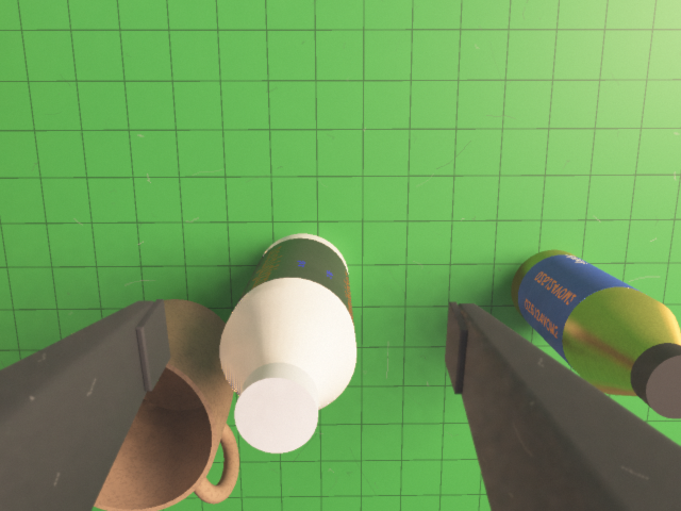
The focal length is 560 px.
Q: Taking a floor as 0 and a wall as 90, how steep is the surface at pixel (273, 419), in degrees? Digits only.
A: 0
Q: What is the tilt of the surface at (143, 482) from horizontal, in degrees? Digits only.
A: 89
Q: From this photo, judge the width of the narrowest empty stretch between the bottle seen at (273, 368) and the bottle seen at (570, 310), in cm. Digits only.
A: 11.1
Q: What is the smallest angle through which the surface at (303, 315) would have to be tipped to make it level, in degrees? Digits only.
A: 63
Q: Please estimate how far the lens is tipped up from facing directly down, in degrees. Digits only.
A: 13
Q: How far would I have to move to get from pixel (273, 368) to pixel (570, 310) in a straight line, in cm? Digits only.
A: 17.2
